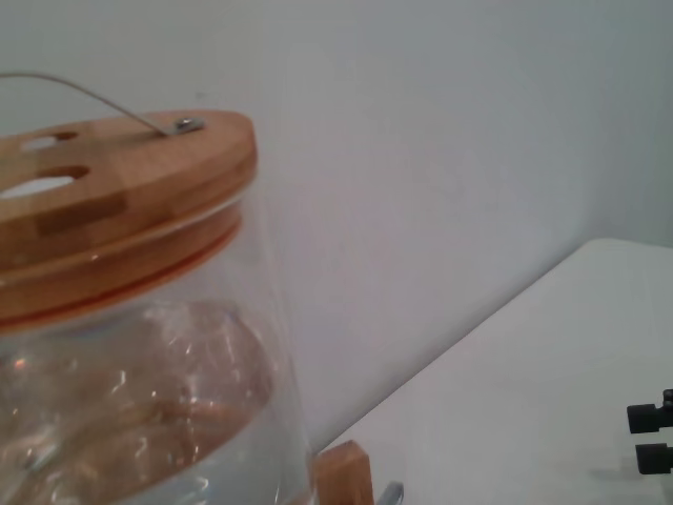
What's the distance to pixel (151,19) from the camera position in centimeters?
37.1 centimetres.

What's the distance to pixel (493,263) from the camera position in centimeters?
68.1 centimetres.

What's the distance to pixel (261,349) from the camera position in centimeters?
47.9 centimetres.

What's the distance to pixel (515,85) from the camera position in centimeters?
64.5 centimetres.

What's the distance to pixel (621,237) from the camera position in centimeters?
89.1 centimetres.

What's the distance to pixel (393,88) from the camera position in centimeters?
52.4 centimetres.

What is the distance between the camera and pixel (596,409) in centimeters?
53.1 centimetres.

